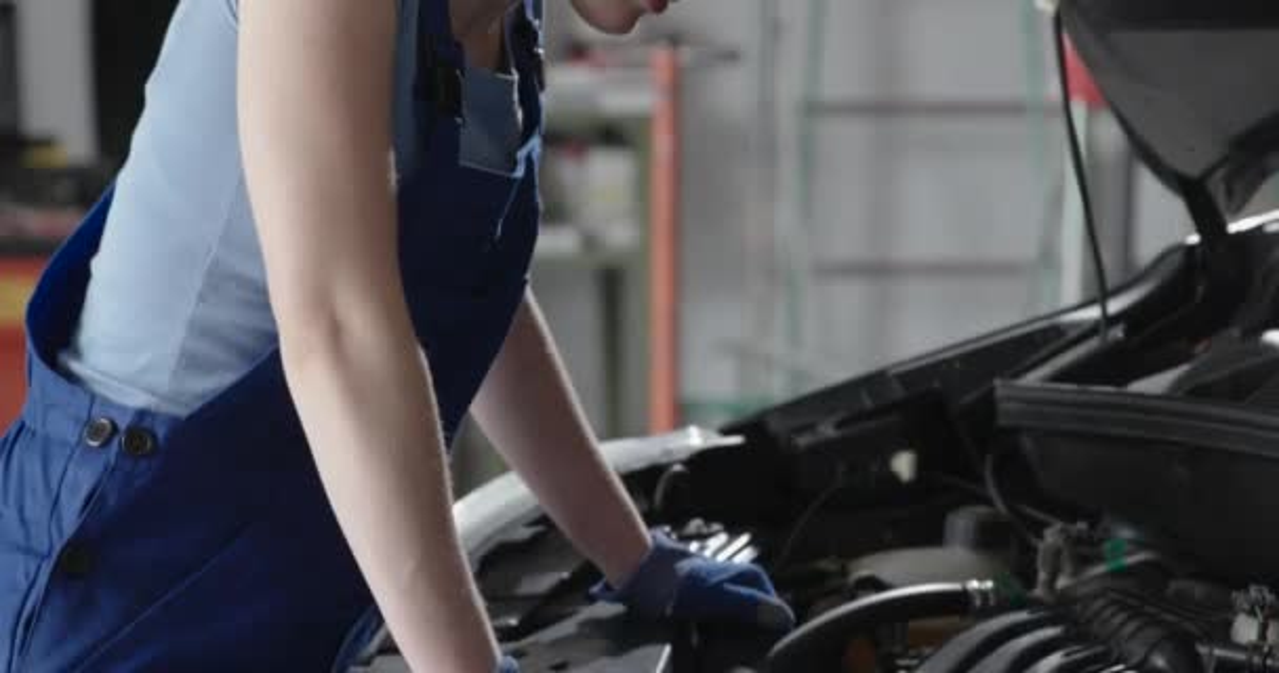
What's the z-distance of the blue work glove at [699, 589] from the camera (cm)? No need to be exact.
Approximately 262 centimetres.
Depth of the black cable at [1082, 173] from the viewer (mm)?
Approximately 2890 millimetres.
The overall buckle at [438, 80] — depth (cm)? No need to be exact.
Approximately 226 centimetres.
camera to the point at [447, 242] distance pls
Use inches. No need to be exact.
Approximately 91 inches.
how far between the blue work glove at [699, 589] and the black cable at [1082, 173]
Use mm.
Approximately 648 millimetres.
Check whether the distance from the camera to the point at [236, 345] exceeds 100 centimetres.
Yes.
